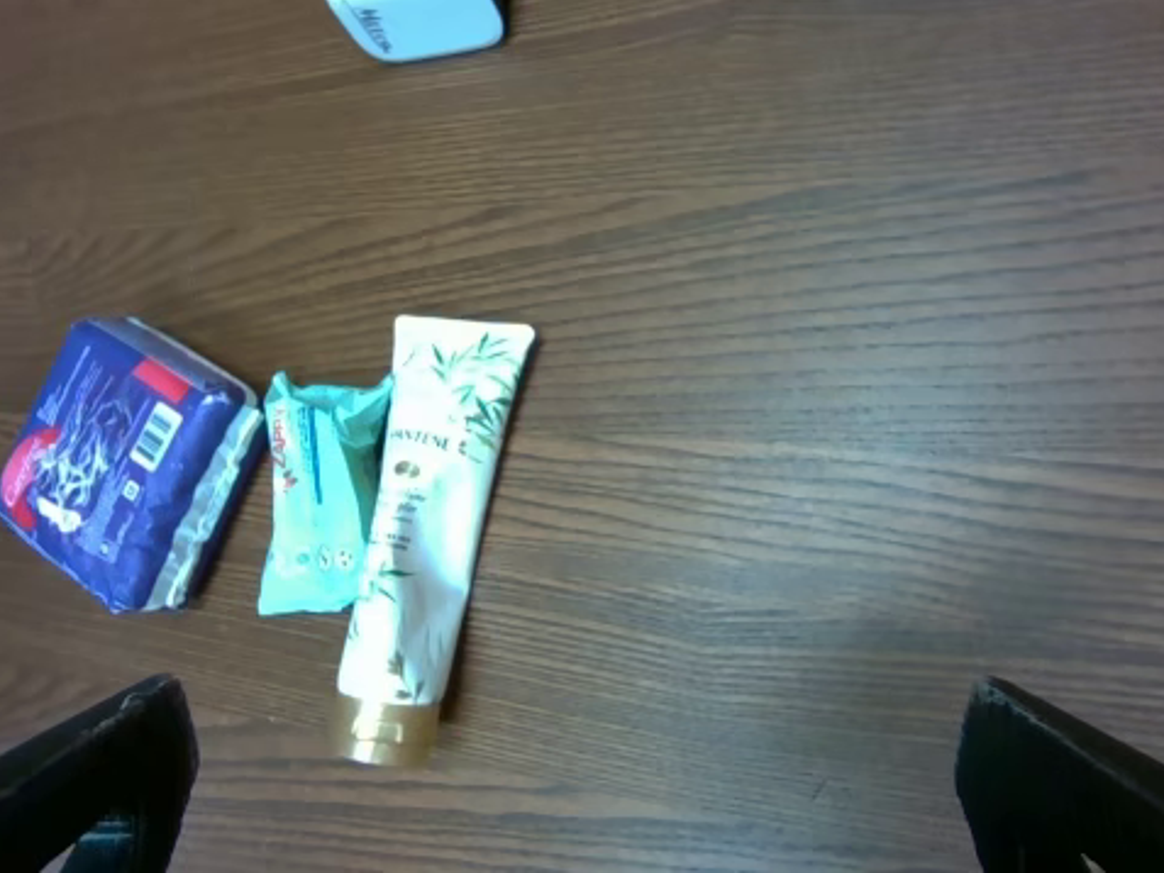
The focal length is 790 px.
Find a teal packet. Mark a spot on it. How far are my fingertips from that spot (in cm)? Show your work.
Where the fingertips would meet: pixel (569, 720), depth ~ 9.5 cm
Teal packet: pixel (325, 418), depth ~ 39.4 cm
Forward = object depth - fingertip depth = 39.4 - 9.5 = 29.9 cm
Right of the fingertips ~ -12.2 cm
Down from the fingertips ~ -4.1 cm
Distance = sqrt(forward**2 + right**2 + down**2) = sqrt(29.9**2 + (-12.2)**2 + (-4.1)**2) = 32.6 cm
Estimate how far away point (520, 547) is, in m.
0.391
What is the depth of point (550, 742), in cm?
37.2
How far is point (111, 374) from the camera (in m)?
0.424
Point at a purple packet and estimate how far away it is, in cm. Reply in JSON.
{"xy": [135, 447], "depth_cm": 40.8}
